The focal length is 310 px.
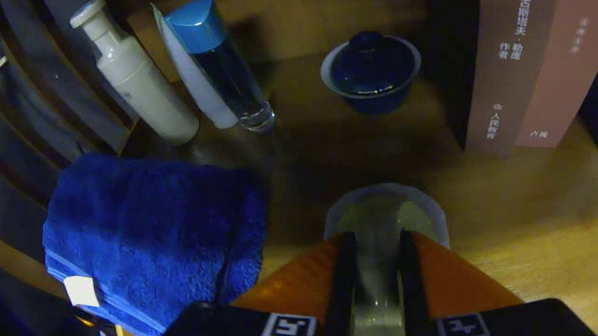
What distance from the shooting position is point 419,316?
0.238ft

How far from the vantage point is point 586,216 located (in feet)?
0.435

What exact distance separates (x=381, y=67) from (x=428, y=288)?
0.582 ft

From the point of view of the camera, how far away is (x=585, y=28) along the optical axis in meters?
0.077

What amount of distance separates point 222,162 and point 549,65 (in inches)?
10.36

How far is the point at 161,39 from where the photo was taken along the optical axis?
338 mm

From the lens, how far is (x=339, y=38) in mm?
299

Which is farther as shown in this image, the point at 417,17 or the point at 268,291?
the point at 417,17

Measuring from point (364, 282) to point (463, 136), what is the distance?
150 mm

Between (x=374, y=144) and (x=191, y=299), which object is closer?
(x=191, y=299)

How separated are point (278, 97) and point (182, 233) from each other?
0.610 ft

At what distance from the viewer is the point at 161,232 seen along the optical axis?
17.5cm

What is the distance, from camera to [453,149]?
20.1cm

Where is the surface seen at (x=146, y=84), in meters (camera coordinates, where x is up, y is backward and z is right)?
(0.077, -0.251, -0.146)

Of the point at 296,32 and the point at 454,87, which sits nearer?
the point at 454,87

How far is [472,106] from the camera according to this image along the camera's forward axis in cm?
14.9

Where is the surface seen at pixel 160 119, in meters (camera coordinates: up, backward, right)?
(0.047, -0.279, -0.140)

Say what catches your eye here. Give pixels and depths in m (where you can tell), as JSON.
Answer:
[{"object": "cup", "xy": [384, 217]}, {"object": "countertop", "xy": [570, 226], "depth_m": 0.136}]
